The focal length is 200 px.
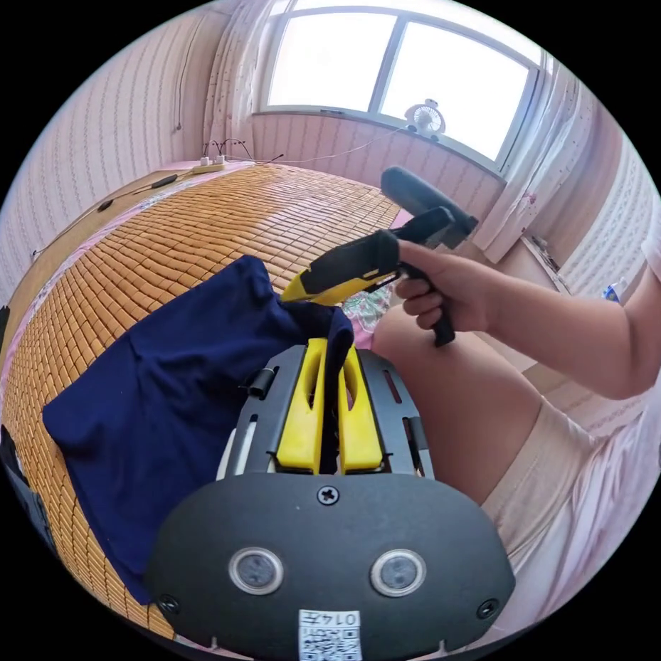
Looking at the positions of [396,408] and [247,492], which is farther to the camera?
[396,408]

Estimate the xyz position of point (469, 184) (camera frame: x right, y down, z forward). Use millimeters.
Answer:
(1089, -1180, 1110)

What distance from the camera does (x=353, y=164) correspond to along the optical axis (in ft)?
4.43

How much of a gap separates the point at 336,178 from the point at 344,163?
0.71 m

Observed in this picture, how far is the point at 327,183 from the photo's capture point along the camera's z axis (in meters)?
0.86

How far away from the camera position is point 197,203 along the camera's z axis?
0.58 meters

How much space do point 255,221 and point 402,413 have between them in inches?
24.41

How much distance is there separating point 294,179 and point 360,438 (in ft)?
3.69

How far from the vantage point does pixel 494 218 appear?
1.11m

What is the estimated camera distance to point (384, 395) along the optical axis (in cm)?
8.1

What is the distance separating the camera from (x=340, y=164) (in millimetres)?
1390

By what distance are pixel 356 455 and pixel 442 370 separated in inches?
8.70

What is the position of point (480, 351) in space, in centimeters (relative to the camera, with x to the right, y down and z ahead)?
(20.8, 2.8, 23.0)

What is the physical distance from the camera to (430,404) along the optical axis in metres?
0.23

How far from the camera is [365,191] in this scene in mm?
877

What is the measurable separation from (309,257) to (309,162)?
66.51 inches

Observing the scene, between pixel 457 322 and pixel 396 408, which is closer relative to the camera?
pixel 396 408

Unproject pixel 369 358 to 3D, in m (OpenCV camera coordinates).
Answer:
(0.020, 0.015, 0.102)

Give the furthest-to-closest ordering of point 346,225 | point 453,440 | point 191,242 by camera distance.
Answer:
point 346,225
point 191,242
point 453,440

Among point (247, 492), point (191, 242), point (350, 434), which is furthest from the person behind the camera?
point (191, 242)

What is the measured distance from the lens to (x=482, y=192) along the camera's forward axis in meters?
1.10

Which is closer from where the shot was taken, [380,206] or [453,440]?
[453,440]

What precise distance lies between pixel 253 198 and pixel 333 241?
16.42 inches
